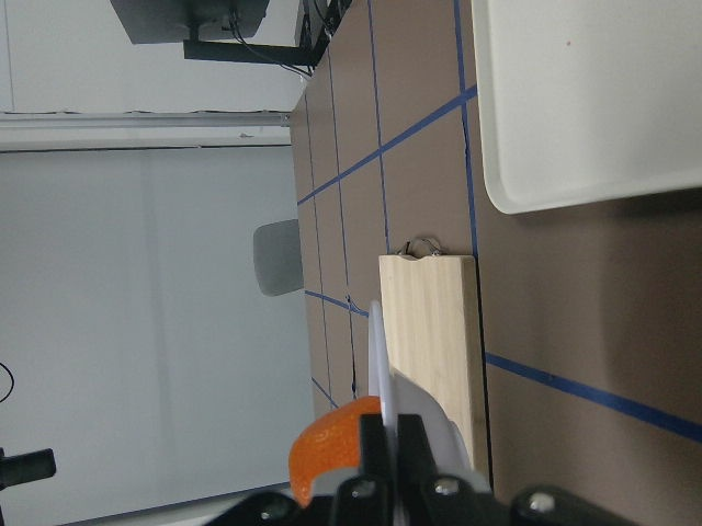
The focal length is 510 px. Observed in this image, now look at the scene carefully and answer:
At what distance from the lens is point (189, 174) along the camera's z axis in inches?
89.59

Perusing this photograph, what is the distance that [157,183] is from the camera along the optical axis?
223.9 centimetres

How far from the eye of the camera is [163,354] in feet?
7.269

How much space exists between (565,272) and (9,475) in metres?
0.445

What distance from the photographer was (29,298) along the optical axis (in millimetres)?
2089

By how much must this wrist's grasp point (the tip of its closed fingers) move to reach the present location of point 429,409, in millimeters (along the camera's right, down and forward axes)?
(16, -4, 29)

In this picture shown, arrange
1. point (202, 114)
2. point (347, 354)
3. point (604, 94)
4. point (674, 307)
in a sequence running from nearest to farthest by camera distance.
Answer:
point (674, 307), point (604, 94), point (347, 354), point (202, 114)

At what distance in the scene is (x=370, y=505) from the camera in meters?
0.108

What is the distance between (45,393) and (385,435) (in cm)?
239.9

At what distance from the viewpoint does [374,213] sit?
2.439ft

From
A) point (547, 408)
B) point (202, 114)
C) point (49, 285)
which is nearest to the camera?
point (547, 408)

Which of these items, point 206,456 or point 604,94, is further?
point 206,456

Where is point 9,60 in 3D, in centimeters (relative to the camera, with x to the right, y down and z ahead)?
(-143.5, -82.1, 207.1)

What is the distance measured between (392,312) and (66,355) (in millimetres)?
1955

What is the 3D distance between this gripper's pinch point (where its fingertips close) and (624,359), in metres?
0.209

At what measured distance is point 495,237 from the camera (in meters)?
0.433

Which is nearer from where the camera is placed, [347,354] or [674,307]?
[674,307]

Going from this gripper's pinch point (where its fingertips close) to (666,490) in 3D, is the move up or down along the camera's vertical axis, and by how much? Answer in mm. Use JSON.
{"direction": "down", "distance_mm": 69}

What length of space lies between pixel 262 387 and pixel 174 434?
420 mm

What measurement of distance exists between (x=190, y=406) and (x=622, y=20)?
2.281 meters

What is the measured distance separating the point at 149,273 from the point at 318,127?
4.793ft

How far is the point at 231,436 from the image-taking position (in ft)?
7.459

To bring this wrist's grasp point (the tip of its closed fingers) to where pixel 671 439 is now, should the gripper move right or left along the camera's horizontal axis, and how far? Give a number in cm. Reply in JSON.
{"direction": "right", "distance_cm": 16.1}

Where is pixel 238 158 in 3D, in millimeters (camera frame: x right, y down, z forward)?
(-548, -468, 2335)

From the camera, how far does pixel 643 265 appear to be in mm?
286

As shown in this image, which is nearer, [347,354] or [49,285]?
[347,354]

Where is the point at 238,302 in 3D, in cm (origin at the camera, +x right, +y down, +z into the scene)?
(-54.0, 19.7, 230.2)
